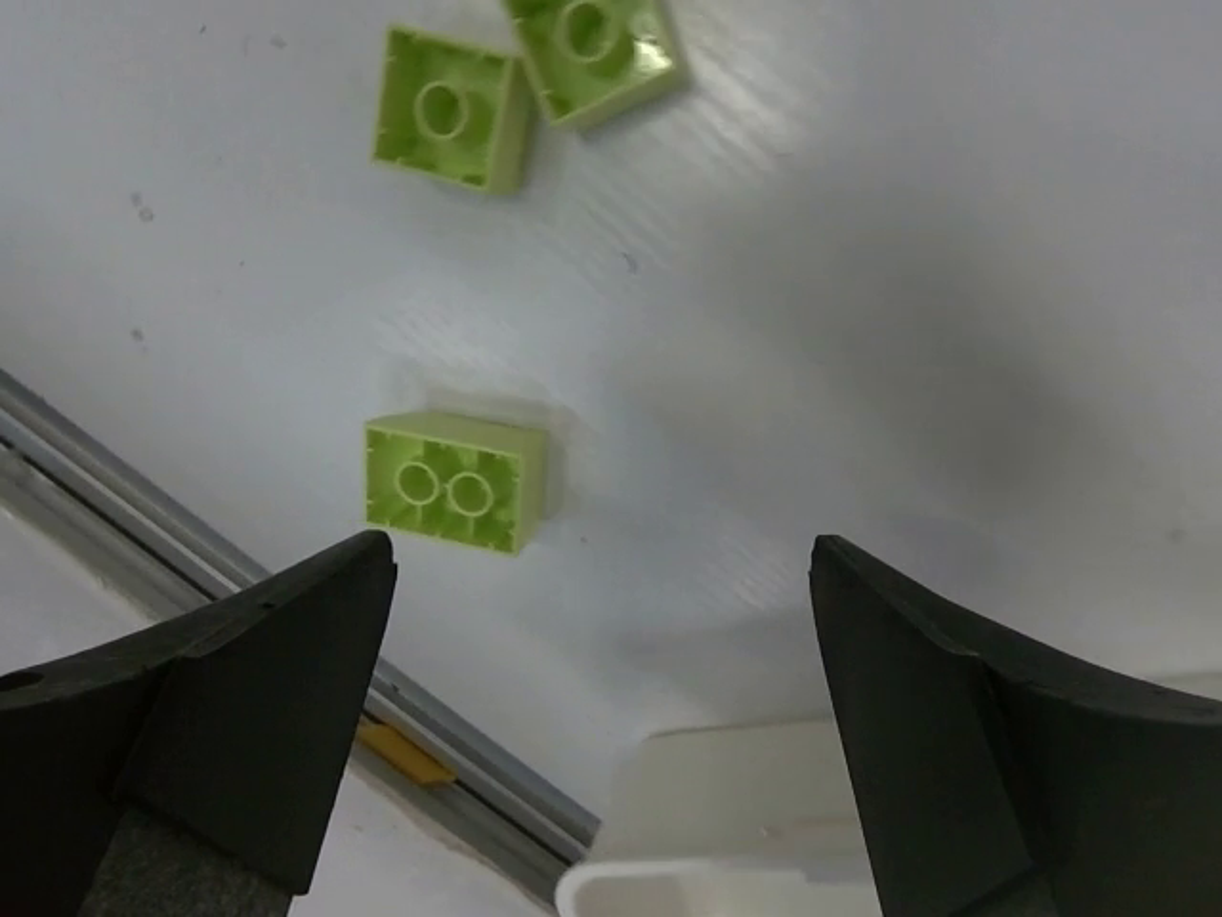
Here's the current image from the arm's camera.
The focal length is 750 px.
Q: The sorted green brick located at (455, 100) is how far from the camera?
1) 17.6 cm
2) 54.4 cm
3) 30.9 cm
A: 1
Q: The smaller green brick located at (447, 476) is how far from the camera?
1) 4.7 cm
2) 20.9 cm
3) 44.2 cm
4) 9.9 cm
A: 2
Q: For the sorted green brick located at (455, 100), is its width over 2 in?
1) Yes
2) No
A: 2
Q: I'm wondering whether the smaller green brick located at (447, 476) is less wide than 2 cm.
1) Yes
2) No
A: 2
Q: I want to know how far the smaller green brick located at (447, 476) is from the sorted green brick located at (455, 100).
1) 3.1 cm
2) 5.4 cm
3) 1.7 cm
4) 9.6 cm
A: 4
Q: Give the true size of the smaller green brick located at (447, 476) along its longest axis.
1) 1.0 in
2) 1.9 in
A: 2
